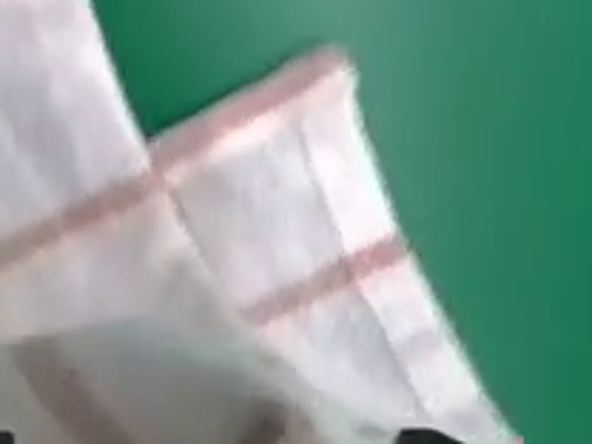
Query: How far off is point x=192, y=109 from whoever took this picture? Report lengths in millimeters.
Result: Somewhere near 207 mm.
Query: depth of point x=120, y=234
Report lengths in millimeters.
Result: I'd estimate 207 mm.
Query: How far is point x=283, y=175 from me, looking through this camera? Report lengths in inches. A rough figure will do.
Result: The camera is 9 in from point x=283, y=175.
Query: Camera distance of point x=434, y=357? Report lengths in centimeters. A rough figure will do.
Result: It's 24 cm away.
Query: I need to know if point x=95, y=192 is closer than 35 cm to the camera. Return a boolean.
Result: True
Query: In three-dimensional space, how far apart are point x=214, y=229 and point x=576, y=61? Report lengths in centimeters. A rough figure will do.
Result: ~9 cm
